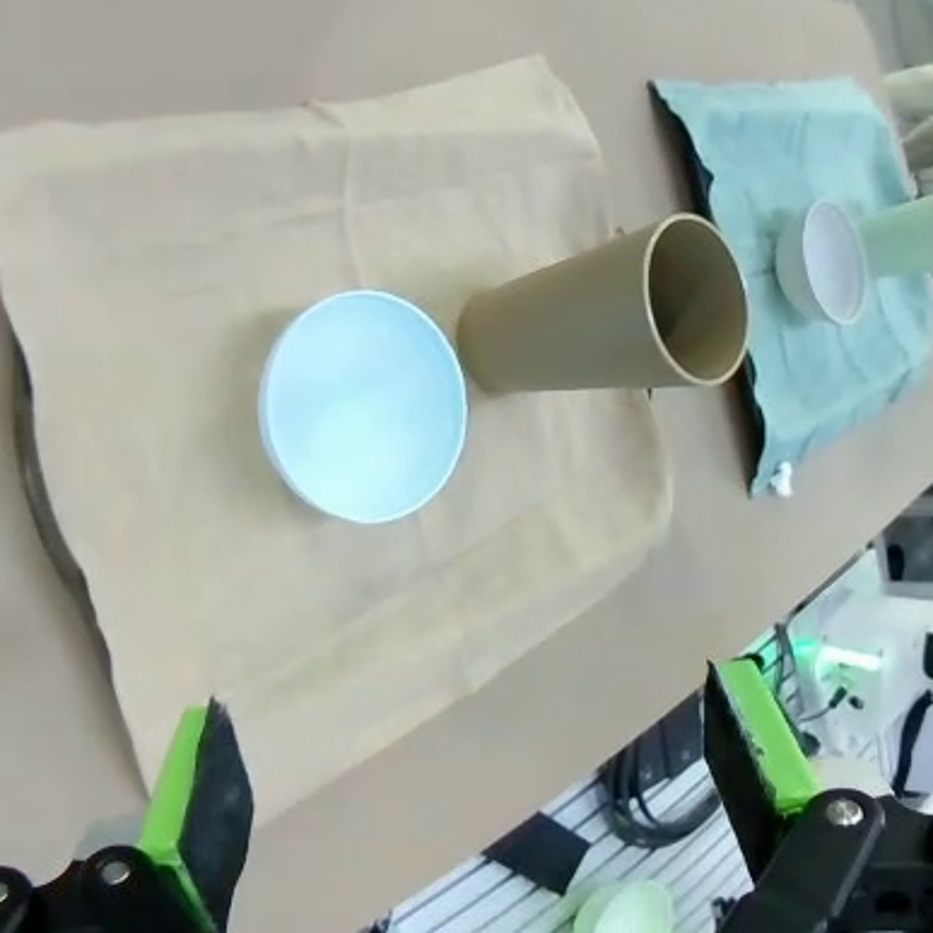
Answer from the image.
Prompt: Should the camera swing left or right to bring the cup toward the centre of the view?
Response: right

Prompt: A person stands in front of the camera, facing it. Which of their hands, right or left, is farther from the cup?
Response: right

